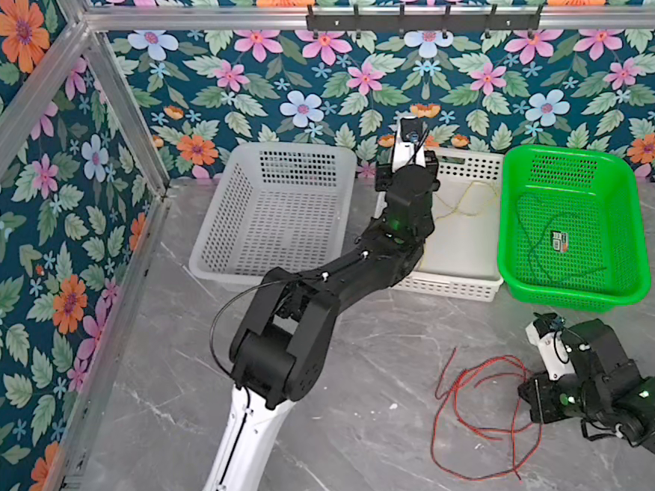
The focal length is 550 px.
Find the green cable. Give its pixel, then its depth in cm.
(533, 250), 109.4 cm
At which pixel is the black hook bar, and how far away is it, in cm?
(446, 21), 93.2 cm
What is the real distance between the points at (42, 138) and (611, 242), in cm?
104.2
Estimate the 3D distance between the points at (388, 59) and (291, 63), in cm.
18.3
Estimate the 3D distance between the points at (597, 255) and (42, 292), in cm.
99.5
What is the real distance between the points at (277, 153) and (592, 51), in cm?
65.3
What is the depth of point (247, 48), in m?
1.007
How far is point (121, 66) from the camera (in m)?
1.034
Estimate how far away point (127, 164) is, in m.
1.149
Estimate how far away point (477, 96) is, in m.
1.097
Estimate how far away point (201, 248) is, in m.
0.988
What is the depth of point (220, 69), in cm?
103.6
